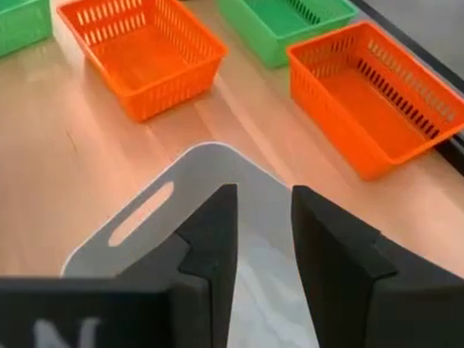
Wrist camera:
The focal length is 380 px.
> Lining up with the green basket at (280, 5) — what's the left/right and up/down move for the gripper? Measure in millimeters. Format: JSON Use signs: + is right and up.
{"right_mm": 54, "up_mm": 51}
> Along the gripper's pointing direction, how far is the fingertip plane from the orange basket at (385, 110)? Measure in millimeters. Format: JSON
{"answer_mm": 284}
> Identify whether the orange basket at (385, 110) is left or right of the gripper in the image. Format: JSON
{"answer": "right"}
